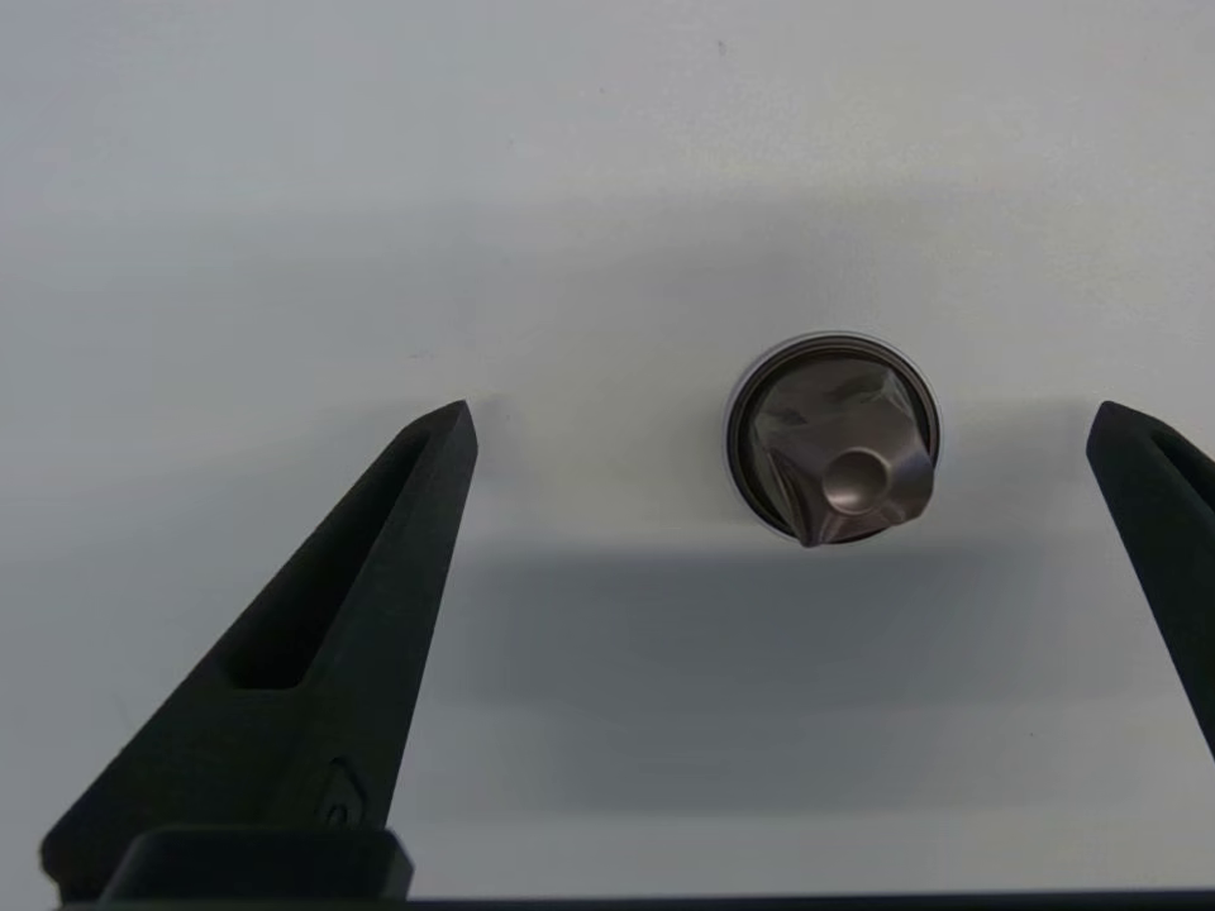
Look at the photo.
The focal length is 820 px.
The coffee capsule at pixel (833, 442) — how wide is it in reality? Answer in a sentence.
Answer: A grasp on the coffee capsule at pixel (833, 442) requires a jaw opening of about 3.5 centimetres.
